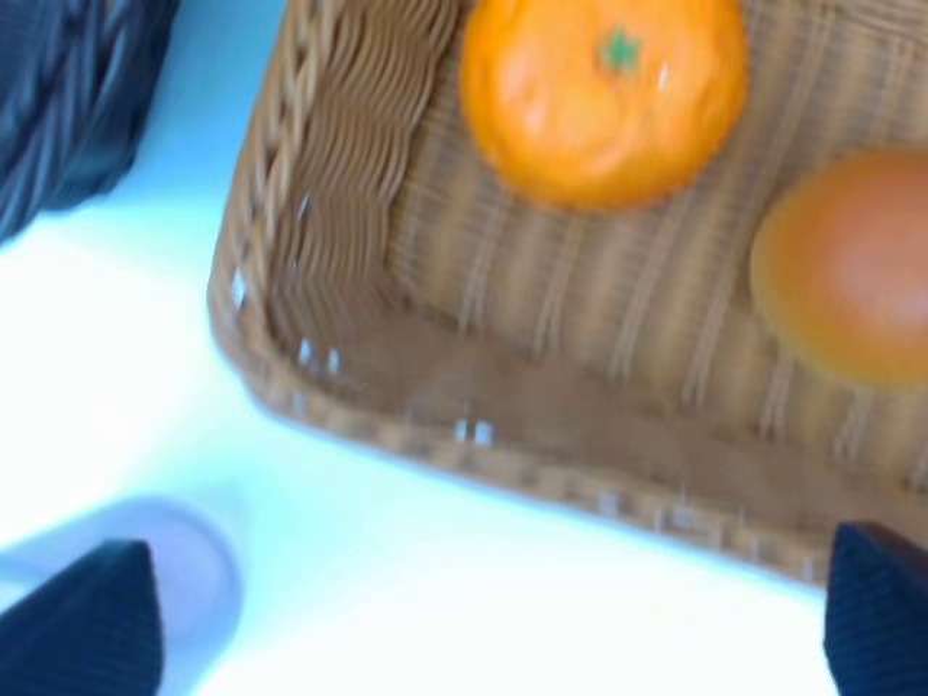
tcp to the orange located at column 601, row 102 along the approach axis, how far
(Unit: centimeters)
Roughly 14.6 centimeters.
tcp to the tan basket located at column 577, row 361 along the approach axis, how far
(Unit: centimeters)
Roughly 16.8 centimeters.
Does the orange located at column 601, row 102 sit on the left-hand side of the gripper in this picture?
No.
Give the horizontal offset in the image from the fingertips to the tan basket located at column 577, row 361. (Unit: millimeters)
35 millimeters right.
